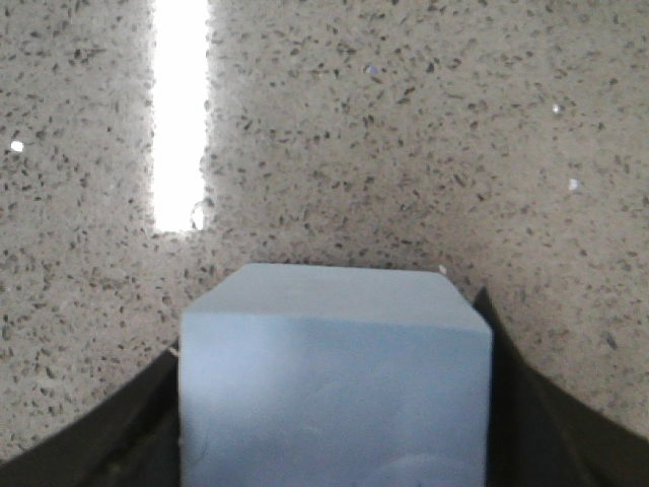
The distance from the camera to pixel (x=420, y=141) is 0.154 m.
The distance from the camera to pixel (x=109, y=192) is 0.146 m.
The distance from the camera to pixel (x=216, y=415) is 0.093 m.
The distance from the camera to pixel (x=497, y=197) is 0.159 m.
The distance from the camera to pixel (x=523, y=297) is 0.164 m.
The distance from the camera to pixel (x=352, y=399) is 0.095 m.
